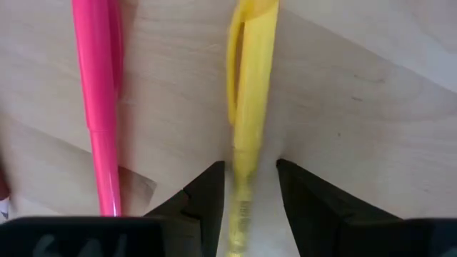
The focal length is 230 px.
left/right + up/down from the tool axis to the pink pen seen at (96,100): Left by 2.6 inches, up by 1.3 inches.
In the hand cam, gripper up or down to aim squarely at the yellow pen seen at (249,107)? Up.
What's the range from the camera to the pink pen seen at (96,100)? 3.8 inches.
